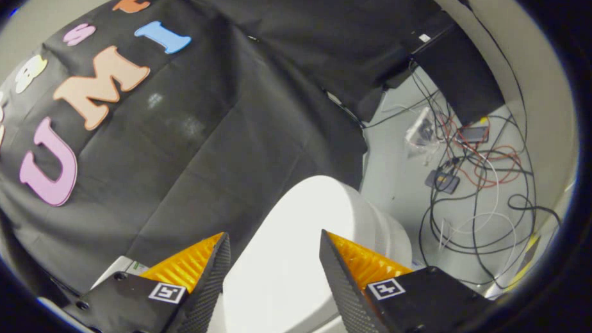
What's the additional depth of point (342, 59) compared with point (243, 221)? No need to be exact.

Roughly 9in.

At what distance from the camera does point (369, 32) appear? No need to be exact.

Roughly 29in.

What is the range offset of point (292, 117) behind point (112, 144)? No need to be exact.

Roughly 16in.

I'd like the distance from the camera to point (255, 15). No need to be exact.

Roughly 31in.

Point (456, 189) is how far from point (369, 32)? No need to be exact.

Roughly 33in.

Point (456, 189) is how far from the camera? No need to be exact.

Roughly 18in.

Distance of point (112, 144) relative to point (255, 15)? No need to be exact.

Roughly 37in.

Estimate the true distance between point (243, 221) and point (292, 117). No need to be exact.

Roughly 21in.

